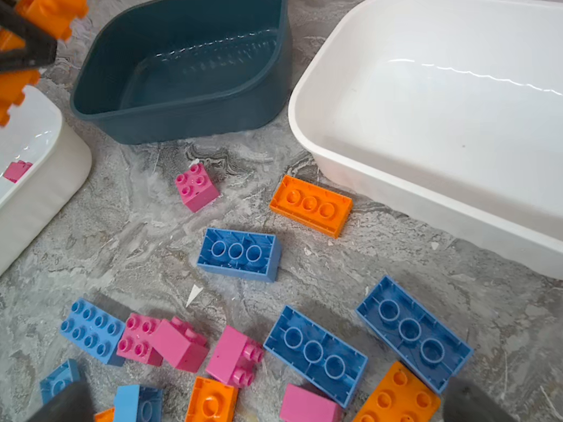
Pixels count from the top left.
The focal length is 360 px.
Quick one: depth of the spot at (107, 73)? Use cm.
42.9cm
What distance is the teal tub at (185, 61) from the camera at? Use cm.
44.8cm
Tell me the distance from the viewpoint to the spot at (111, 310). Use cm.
33.2cm
